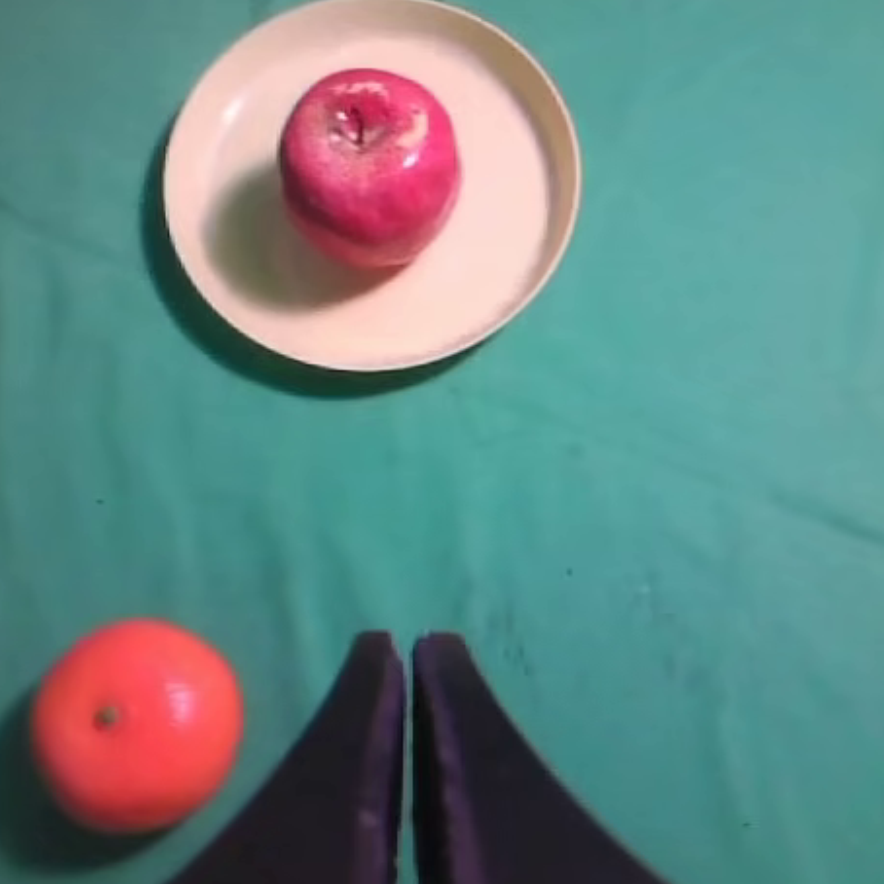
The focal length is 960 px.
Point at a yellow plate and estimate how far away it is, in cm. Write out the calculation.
Position in the image: (505, 238)
Edge pixels: (162, 183), (581, 183)
Apparent span = 581 − 162 = 419 px
Actual span ≈ 18.7 cm
Distance = focal length × actual span ÷ apparent span = 960 × 18.7 ÷ 419 = 42.8 cm
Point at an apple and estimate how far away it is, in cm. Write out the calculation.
Position in the image: (368, 166)
Edge pixels: (369, 69), (369, 267)
Apparent span = 267 − 69 = 198 px
Actual span ≈ 7.6 cm
Distance = focal length × actual span ÷ apparent span = 960 × 7.6 ÷ 198 = 36.8 cm
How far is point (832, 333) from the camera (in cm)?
42.9
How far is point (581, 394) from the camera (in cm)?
42.4
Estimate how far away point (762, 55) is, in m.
0.47
